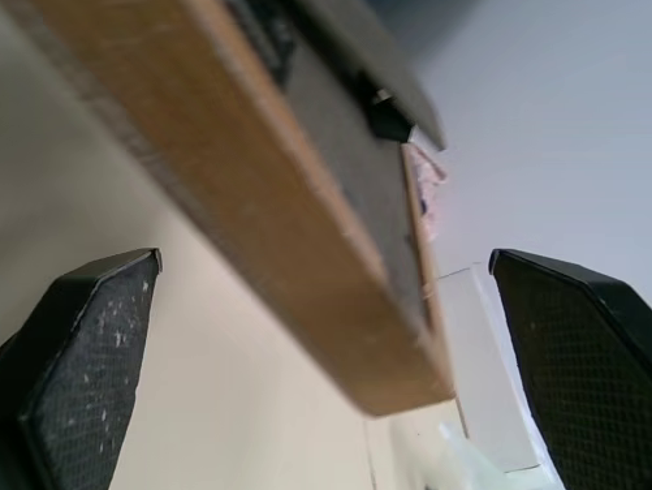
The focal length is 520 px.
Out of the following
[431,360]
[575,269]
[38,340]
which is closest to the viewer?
[38,340]

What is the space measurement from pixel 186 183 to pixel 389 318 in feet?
0.160

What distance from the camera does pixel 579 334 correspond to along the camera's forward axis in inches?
2.93

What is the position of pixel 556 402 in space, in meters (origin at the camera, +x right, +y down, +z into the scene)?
(0.035, 0.024, 0.080)

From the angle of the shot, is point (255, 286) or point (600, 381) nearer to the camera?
point (600, 381)

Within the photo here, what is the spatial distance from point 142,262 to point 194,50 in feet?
0.118

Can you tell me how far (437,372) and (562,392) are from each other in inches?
1.51

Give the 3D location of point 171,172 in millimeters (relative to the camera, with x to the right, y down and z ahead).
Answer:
(-26, -12, 85)

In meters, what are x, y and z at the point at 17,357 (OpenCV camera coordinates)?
(-0.036, 0.013, 0.057)

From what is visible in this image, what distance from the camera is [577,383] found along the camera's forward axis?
0.075 meters

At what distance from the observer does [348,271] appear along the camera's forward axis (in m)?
0.098

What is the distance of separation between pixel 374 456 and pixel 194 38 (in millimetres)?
284

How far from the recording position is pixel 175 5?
0.069m

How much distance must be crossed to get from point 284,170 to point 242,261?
0.021m

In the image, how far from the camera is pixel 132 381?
0.081m

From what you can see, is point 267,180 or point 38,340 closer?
point 38,340

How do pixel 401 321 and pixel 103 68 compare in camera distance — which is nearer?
pixel 103 68

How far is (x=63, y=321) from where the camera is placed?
6.2cm

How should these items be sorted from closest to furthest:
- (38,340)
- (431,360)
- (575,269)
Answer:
(38,340) < (575,269) < (431,360)

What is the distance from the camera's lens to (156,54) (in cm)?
7.3

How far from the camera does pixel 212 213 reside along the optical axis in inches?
3.56

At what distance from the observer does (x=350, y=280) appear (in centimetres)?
9.9

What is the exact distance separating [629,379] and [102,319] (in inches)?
2.67
